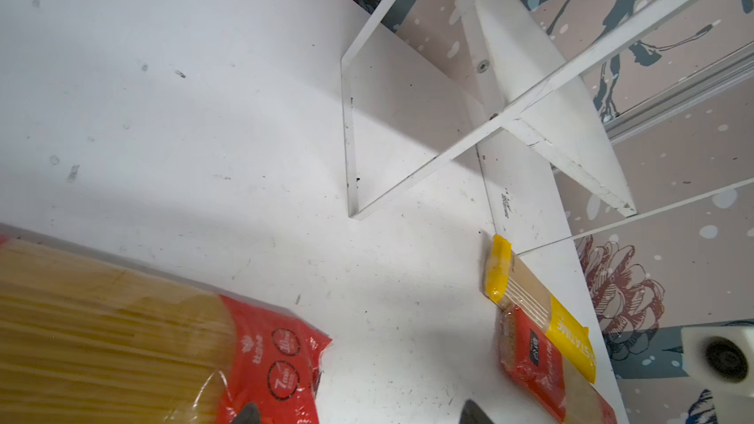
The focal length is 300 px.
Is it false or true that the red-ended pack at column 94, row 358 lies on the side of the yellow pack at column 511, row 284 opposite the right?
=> True
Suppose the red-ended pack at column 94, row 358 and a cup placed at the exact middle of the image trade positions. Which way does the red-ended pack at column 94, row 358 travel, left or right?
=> Right
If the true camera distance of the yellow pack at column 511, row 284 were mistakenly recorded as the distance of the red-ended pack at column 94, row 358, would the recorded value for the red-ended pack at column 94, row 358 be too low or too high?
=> Too high
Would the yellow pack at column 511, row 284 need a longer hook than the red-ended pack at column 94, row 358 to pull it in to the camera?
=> Yes
